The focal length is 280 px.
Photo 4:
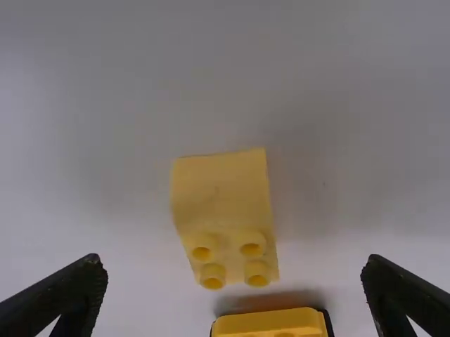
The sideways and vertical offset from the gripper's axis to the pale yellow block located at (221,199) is 0.003 m left and 0.027 m up.
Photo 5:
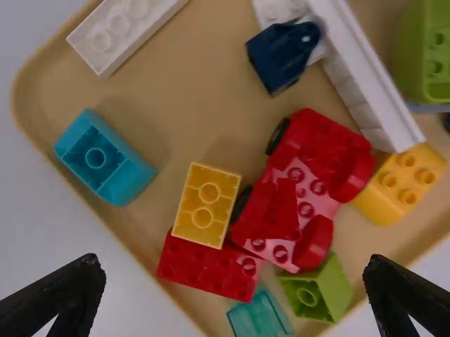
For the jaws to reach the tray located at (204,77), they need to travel 0.018 m left, 0.048 m up and 0.127 m forward.
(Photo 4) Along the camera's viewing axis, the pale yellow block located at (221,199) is 0.085 m out.
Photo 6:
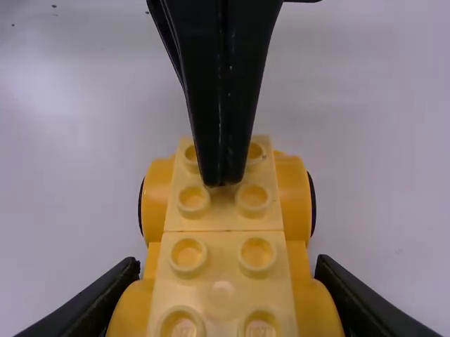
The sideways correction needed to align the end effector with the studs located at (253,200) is 0.007 m right.
